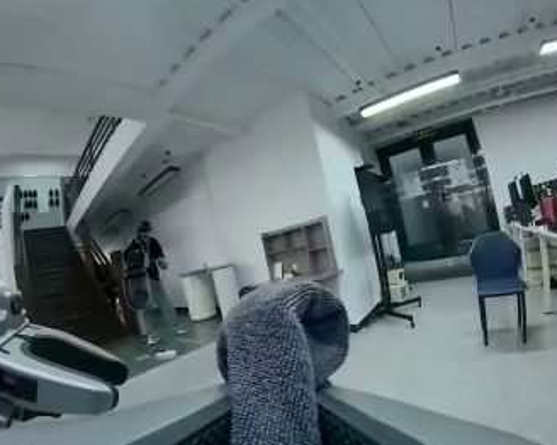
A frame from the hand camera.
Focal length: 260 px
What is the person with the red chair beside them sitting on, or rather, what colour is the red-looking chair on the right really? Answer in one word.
Blue

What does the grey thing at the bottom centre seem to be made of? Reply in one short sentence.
It seems to be made of terry cloth, like a towel.

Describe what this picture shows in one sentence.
A tilted, wide-angle indoor view shows a rolled grey cloth up close, with a person near some stairs, a blue chair and dark double doors in the background.

How much farther into the scene does point (87, 274) lie than point (58, 296)?
0.86 meters

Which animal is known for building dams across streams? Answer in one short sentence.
Beavers are known for building dams.

